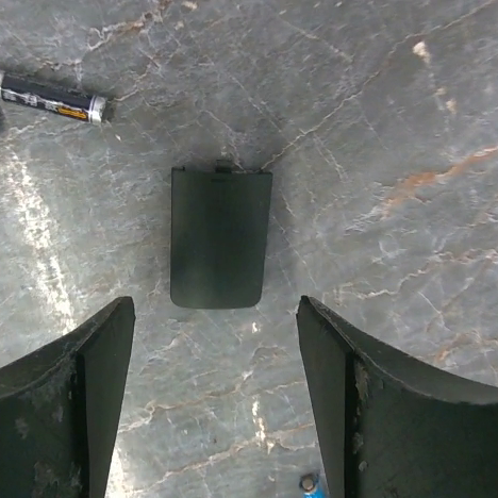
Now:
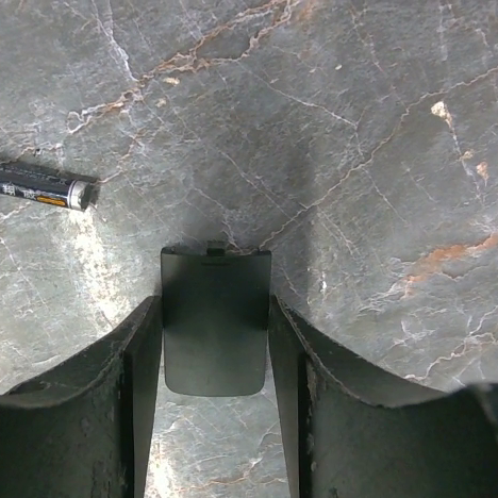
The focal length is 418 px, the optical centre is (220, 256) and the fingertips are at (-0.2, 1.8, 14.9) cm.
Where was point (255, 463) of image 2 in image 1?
[247, 376]
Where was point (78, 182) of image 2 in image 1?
[98, 97]
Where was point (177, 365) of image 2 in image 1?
[181, 280]
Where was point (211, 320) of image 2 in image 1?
[217, 235]
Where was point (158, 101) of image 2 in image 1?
[176, 24]
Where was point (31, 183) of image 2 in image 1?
[53, 94]
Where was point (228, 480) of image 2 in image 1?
[221, 393]
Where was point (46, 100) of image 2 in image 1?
[67, 14]
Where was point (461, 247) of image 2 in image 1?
[431, 174]
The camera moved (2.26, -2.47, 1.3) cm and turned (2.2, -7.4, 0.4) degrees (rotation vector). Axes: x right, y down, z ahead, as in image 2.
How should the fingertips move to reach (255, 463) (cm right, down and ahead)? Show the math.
In image 1: (247, 376)
Lens distortion: small
With the camera's turn undone = (247, 376) rotated by (-2.2, 7.4, -0.4) degrees = (304, 395)
Parallax in y = 395 - 463 = -68 px
Pixels from centre = 395 - 256 = 139 px
Depth = (focal length * move down - pixels from centre * move ahead) / parallax = (418 * (-2.47) - 139 * 1.3) / (-68) = (-1032.46 - 180.7) / (-68) = -1213.16 / (-68) = 17.8 cm
Right of the camera = (x - centre x) * depth / focal length = (255 - 220) * 17.8 / 418 = 1.5 cm
Down from the camera = (y - centre y) * depth / focal length = (463 - 256) * 17.8 / 418 = 8.8 cm
From the fingertips = (right, down, depth) - fingertips = (1.5, 8.8, 17.8) - (-0.2, 1.8, 14.9) = (1.7, 7.0, 2.9) cm
Between the fingers? no
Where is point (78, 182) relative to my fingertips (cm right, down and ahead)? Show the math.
In image 1: (98, 97)
Lens distortion: small
With the camera's turn undone = (98, 97) rotated by (-2.2, 7.4, -0.4) degrees = (155, 120)
Parallax in x = 155 - 78 = 77 px
Pixels from centre = 155 - 220 = -65 px
Depth = (focal length * move right - pixels from centre * move ahead) / parallax = (418 * 2.26 - (-65) * 1.3) / 77 = (944.68 - (-84.5)) / 77 = 1029.18 / 77 = 13.4 cm
Right of the camera = (x - centre x) * depth / focal length = (78 - 220) * 13.4 / 418 = -4.6 cm
Down from the camera = (y - centre y) * depth / focal length = (182 - 256) * 13.4 / 418 = -2.4 cm
From the fingertips = (right, down, depth) - fingertips = (-4.6, -2.4, 13.4) - (-0.2, 1.8, 14.9) = (-4.4, -4.2, -1.5) cm
Between the fingers? no
